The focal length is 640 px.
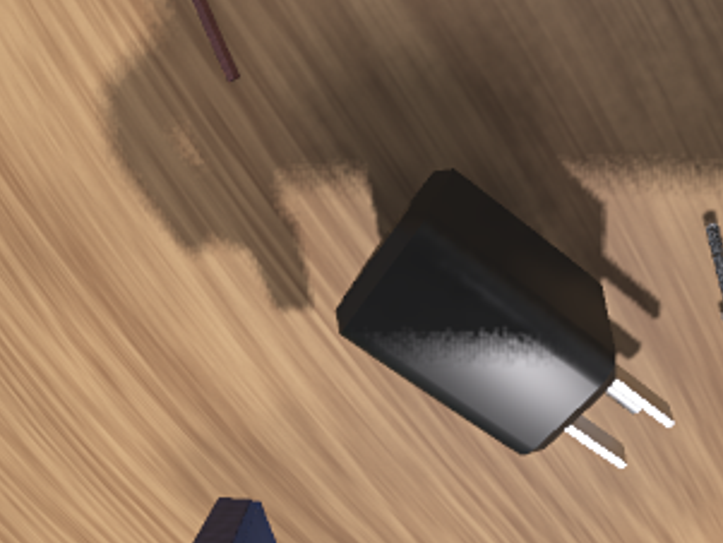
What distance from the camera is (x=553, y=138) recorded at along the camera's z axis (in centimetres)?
11.6

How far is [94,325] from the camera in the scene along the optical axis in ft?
0.531

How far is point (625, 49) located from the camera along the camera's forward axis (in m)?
0.106

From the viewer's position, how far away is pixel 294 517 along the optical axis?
0.172 meters

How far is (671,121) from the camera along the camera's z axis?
108 mm

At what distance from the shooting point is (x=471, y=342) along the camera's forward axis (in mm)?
95

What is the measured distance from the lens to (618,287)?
123 millimetres

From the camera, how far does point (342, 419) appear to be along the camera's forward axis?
15.3 centimetres

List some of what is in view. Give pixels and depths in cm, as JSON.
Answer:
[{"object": "plug", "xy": [491, 323], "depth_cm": 9.3}]
